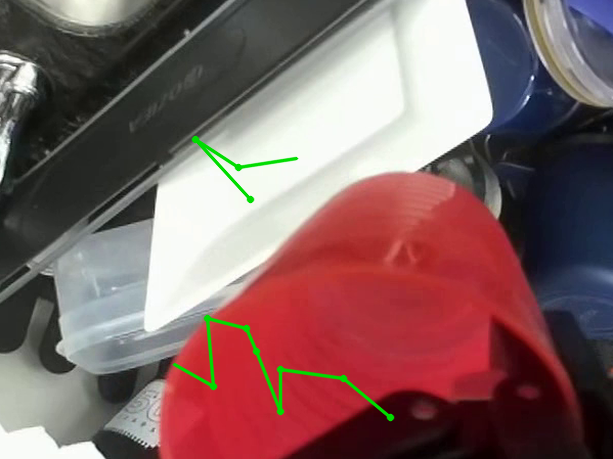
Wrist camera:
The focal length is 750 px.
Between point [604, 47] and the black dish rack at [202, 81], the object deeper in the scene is the black dish rack at [202, 81].
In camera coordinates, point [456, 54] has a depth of 27 cm.
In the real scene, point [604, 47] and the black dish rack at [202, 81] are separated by 20 cm, point to point.
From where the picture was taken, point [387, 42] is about 31 cm away.
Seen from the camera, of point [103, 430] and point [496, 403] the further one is point [103, 430].
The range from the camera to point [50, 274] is 54 cm.
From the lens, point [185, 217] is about 37 cm away.
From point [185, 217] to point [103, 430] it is 22 cm.
